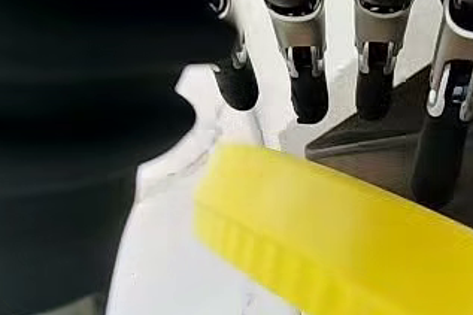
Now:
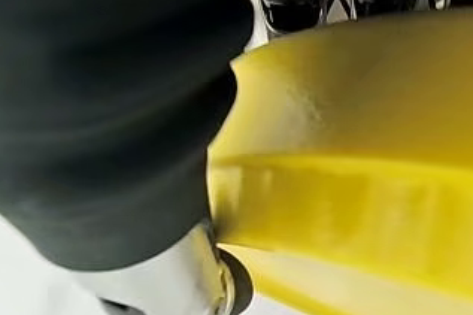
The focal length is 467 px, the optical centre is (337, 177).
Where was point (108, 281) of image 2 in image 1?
on the gripper
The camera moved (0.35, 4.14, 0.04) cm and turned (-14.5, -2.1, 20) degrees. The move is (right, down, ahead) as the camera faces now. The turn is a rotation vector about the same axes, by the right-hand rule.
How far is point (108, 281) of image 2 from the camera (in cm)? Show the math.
In image 1: it moves with the camera, so can't triangulate
Estimated depth ≈ 7.7 cm
